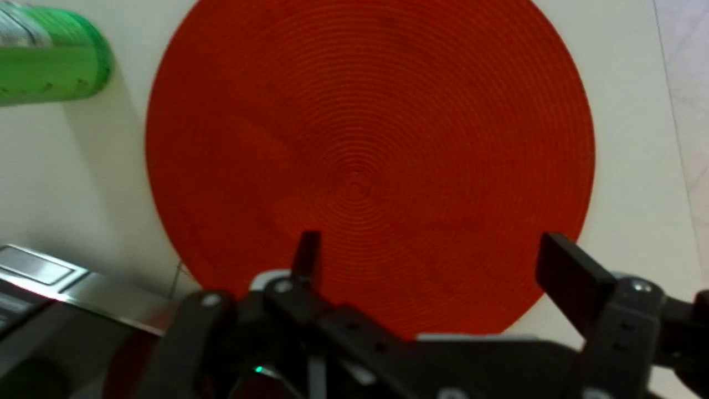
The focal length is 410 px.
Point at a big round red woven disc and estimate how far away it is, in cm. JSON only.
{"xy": [360, 139], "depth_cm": 33.2}
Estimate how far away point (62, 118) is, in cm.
35.6
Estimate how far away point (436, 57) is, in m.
0.304
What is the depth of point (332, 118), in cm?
32.8
